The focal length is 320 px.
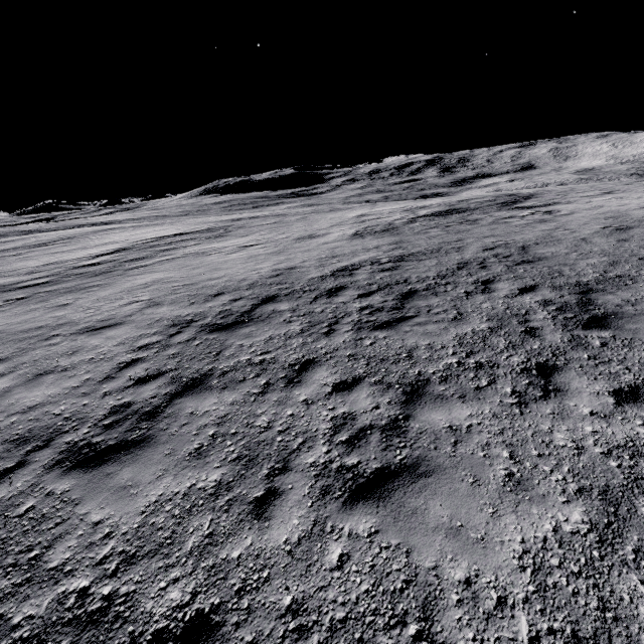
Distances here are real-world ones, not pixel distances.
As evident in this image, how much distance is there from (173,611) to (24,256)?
115 feet

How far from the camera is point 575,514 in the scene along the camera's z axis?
3.29 meters

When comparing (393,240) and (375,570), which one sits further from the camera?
(393,240)

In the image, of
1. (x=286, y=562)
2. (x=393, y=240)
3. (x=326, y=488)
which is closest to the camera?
(x=286, y=562)

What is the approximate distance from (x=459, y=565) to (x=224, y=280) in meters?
11.2

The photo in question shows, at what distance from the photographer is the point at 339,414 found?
5.01 m

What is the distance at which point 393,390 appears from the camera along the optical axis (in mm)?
5336

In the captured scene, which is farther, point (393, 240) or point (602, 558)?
point (393, 240)

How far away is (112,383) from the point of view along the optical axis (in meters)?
6.62

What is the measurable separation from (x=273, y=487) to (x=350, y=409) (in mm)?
1657

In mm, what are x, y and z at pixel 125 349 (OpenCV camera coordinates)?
(-4861, 684, 7957)

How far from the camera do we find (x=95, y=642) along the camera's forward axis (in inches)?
113

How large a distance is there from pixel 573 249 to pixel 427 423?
9.86 meters

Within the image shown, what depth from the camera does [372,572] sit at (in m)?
3.06

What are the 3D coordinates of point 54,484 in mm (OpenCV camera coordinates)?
(-3721, 2263, 4484)

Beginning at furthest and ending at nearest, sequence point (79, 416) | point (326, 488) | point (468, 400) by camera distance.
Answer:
1. point (79, 416)
2. point (468, 400)
3. point (326, 488)

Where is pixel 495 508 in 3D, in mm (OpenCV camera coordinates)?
(1854, 1994, 3439)

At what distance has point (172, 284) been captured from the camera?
1273 centimetres

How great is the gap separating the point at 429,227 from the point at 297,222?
12625mm

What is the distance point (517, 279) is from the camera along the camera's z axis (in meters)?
8.88

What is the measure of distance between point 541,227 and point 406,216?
10.1m

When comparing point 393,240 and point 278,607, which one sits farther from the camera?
point 393,240

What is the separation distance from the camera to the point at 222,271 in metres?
13.7
